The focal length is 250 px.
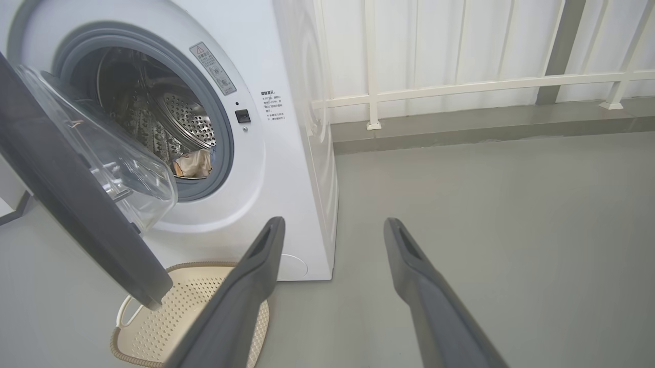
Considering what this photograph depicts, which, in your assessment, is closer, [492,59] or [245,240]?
[245,240]

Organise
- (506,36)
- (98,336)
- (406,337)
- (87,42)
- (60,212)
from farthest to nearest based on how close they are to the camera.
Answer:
(506,36), (98,336), (406,337), (87,42), (60,212)

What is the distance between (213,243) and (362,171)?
0.727m

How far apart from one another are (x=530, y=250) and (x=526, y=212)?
0.577ft

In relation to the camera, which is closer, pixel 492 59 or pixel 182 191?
pixel 182 191

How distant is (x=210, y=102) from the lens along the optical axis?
0.423m

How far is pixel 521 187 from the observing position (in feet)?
2.932

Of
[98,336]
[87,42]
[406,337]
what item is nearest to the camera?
[87,42]

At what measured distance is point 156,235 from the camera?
61.4 centimetres

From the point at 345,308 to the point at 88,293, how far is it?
82.9 centimetres

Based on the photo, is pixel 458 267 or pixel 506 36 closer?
pixel 458 267

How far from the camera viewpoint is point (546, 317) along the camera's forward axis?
53.0 cm

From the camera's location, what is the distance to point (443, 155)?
1159mm

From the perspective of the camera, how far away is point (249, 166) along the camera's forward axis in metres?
0.496

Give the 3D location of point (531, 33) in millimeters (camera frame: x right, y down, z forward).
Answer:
(912, -753, 1050)

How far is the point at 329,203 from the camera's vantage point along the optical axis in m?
0.690

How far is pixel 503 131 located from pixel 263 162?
120.7 cm

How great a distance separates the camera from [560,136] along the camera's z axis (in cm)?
114.3

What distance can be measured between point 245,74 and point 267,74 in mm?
35

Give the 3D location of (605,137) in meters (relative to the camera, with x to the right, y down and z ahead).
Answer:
(1.286, -0.307, 1.079)

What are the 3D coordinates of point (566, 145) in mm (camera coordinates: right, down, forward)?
(1077, -265, 1075)

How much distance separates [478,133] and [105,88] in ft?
4.515

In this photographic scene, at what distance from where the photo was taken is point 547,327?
512 mm
